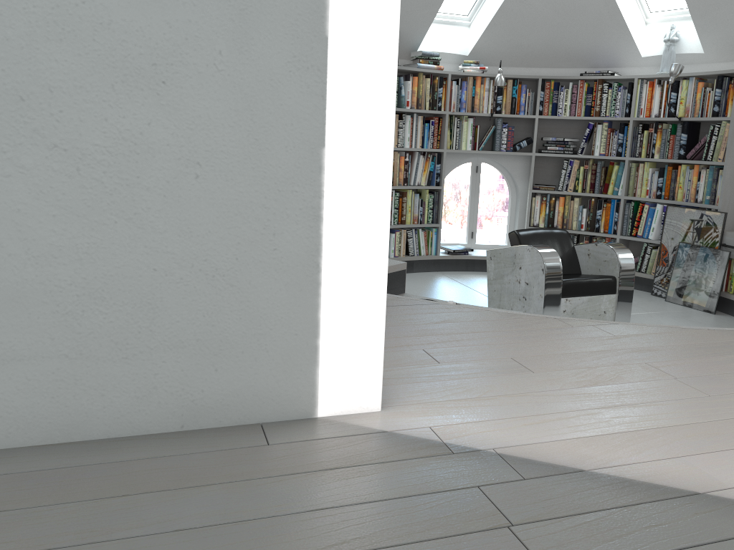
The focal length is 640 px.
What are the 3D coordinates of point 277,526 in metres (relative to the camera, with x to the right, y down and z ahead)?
(-0.15, 0.46, 1.08)

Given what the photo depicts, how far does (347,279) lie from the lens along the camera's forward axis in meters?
1.47

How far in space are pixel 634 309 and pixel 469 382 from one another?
4221 millimetres

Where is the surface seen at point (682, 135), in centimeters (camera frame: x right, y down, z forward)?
(289, -110, 583)

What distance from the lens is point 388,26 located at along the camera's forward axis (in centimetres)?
139

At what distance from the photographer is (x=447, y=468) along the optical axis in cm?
130

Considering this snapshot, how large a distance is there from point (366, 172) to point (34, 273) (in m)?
0.72

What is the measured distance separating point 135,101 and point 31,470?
0.75 metres

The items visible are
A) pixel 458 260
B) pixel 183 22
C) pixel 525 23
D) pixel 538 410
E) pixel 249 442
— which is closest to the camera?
pixel 183 22

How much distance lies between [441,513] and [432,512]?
0.6 inches

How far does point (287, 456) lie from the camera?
4.32 ft

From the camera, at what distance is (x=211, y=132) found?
131 centimetres

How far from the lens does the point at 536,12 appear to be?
602 centimetres

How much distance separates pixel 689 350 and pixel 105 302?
1.83 metres

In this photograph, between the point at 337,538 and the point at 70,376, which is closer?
the point at 337,538

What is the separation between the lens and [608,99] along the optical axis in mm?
6253

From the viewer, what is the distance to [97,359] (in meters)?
1.33

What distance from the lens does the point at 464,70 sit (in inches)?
253

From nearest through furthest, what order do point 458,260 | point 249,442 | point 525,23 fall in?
point 249,442 < point 525,23 < point 458,260

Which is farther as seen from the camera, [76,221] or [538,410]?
[538,410]

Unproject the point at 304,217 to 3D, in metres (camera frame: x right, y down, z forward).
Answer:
(-0.14, -0.09, 1.41)

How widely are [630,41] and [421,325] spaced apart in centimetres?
499

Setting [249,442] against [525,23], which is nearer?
[249,442]
